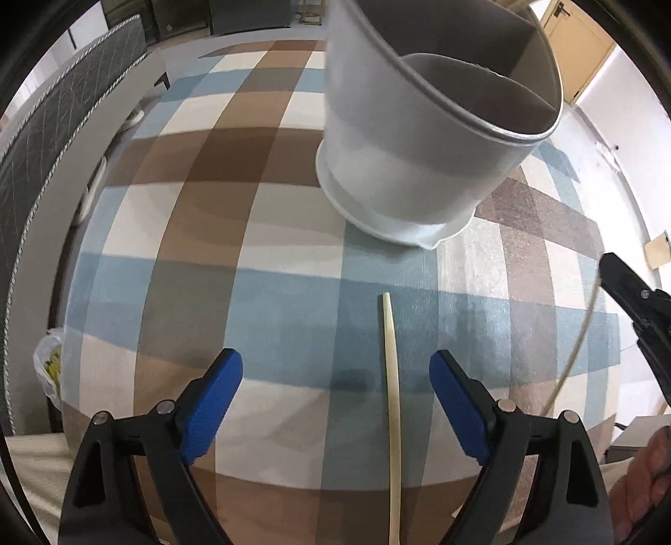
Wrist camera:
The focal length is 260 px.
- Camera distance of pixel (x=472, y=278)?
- Maybe 0.159 metres.
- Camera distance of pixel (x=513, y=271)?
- Maybe 0.165 metres.
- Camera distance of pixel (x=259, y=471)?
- Maybe 0.114 metres.
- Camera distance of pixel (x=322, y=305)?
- Maybe 0.145 metres.
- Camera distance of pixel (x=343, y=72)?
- Maybe 0.070 metres.
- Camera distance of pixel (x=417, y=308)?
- Maybe 0.149 metres.
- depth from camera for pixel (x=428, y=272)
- 0.157 metres or so.
